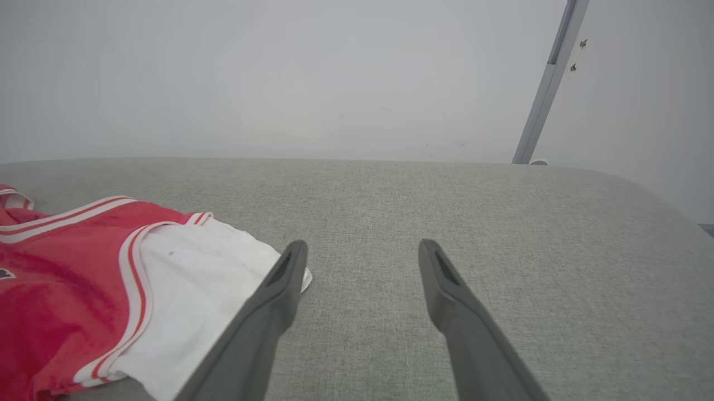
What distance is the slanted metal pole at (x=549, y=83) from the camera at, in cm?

The depth is 46.5 centimetres.

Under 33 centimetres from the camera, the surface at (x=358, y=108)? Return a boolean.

False

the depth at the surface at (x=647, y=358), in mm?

The camera is 159 millimetres from the surface at (x=647, y=358).

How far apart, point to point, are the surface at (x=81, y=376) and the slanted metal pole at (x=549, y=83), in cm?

It comes to 64.8 centimetres.

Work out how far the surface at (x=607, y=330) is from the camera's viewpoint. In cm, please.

Roughly 17.4 centimetres.

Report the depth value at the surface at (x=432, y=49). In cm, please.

Approximately 43.1 centimetres.

